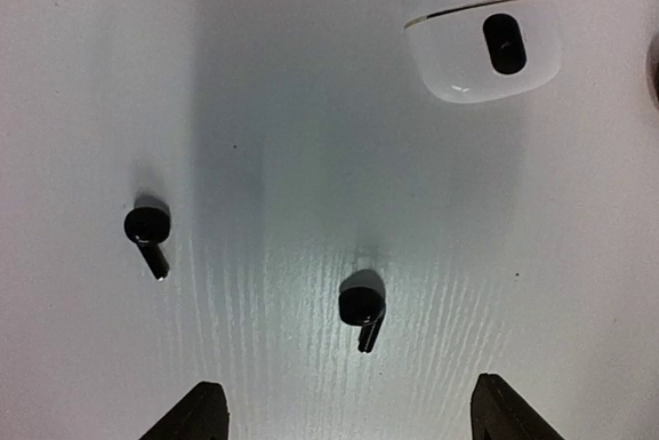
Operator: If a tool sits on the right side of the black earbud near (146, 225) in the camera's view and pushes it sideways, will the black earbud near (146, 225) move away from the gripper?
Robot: yes
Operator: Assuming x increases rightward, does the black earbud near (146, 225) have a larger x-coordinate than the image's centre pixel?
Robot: no
